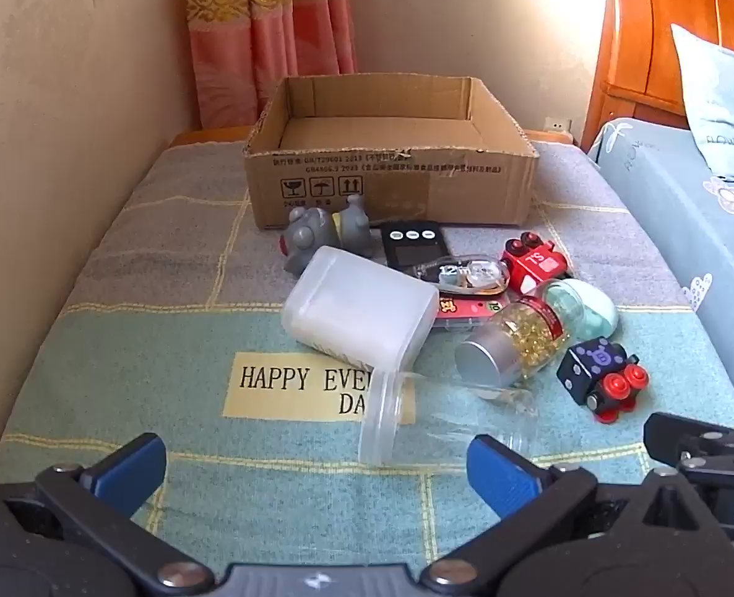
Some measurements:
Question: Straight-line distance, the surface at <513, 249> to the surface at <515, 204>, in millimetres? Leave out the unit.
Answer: 69

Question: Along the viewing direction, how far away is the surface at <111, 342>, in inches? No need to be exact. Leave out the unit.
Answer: 12

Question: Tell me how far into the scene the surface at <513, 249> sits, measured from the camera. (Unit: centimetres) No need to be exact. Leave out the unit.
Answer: 35

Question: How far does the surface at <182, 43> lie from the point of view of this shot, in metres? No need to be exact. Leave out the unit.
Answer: 0.60

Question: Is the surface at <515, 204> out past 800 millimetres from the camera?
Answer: nope

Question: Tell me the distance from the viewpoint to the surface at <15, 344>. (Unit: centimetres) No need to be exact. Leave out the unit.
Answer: 28

